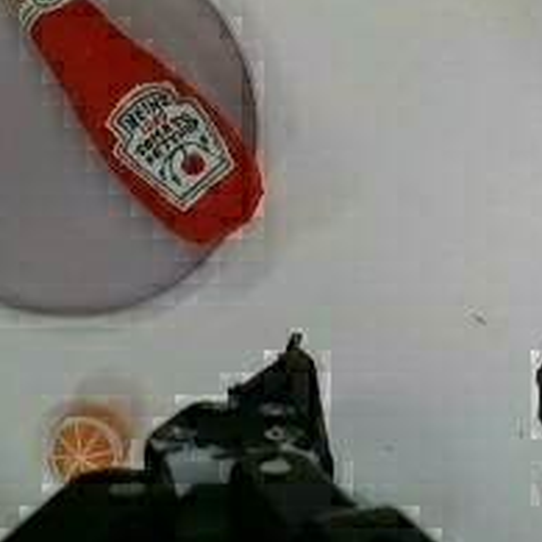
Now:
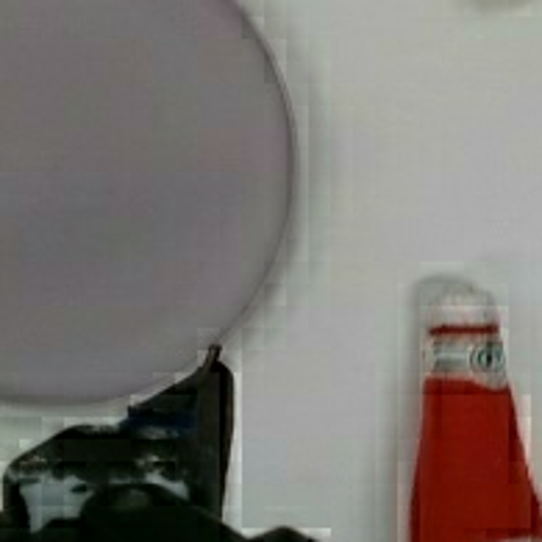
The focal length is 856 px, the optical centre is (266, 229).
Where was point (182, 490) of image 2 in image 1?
on the gripper
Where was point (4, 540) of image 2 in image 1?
on the gripper
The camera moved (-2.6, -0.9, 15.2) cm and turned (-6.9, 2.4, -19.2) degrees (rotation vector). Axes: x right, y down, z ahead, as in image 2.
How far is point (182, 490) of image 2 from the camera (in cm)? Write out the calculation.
In image 1: it moves with the camera, so can't triangulate
Depth by eye: about 10.8 cm
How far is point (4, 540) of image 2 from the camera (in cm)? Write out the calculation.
In image 1: it moves with the camera, so can't triangulate
Depth by eye: about 9.5 cm
